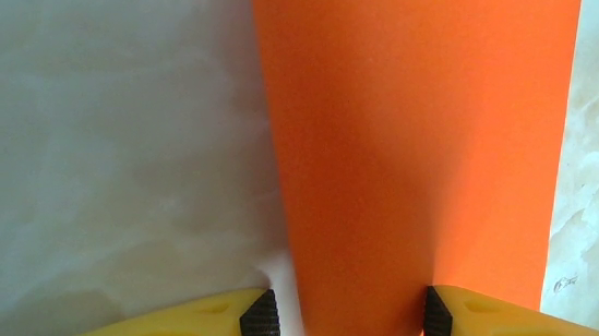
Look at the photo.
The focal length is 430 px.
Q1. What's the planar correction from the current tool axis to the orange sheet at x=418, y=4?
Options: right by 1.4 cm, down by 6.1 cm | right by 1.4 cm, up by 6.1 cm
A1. right by 1.4 cm, up by 6.1 cm

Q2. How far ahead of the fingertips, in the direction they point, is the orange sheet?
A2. 1.6 cm

